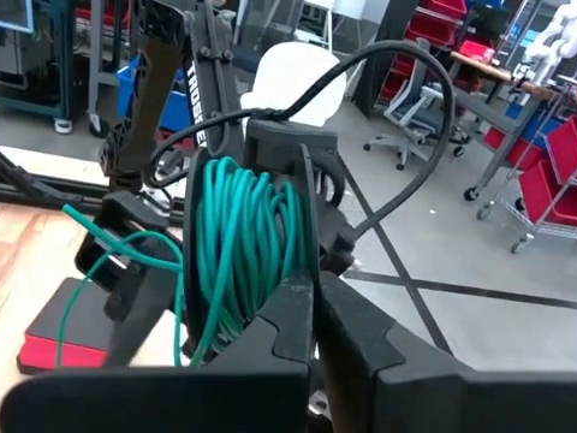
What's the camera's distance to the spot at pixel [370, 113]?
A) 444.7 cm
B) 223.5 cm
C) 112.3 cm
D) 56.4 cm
A

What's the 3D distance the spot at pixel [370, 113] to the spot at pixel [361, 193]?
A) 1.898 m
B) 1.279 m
A

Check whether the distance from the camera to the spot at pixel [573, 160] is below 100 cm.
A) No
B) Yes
A

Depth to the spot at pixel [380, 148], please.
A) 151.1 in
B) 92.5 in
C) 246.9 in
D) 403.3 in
A

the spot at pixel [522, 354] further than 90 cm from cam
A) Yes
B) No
A

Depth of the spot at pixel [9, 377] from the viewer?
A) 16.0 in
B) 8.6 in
A

